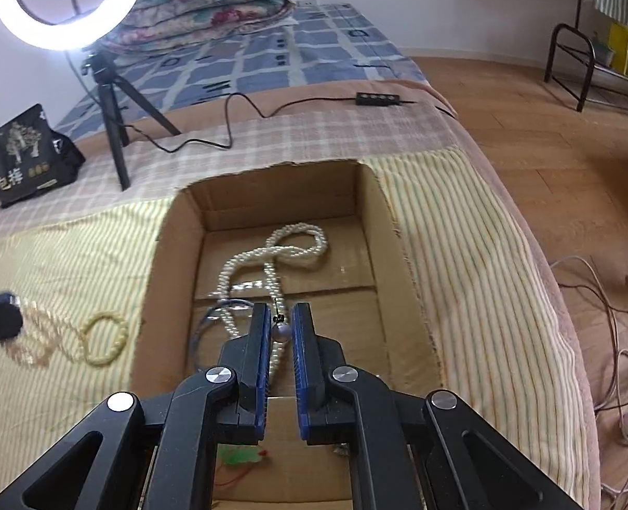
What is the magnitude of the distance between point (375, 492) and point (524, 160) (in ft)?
3.583

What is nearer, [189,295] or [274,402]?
[274,402]

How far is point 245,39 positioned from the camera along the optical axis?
2.702ft

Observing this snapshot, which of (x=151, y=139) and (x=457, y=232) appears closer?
(x=457, y=232)

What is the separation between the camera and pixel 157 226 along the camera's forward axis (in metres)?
0.321

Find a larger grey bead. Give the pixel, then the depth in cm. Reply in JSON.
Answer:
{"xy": [282, 332], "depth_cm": 22.9}

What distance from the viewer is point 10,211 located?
0.389 meters

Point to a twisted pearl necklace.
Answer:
[288, 249]

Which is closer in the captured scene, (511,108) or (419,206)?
(419,206)

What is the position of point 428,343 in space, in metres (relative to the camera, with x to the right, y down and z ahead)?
(0.064, 0.050, 0.166)

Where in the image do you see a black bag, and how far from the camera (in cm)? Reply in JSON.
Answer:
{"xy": [23, 155], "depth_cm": 35.5}

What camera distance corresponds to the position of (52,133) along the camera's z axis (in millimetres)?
352

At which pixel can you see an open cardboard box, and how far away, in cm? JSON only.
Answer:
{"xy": [171, 243], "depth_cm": 23.9}

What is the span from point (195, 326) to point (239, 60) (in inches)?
28.65

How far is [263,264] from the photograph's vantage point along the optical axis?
0.270 m

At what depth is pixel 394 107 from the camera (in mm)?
424

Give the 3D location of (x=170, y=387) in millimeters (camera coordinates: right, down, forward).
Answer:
(-99, 97, 198)

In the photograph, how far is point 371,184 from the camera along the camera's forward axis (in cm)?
25.3

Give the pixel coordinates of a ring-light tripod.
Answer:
(116,124)

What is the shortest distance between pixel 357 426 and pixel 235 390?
0.032 m

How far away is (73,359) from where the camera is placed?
229mm

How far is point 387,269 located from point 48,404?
329 mm

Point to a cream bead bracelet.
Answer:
[106,337]
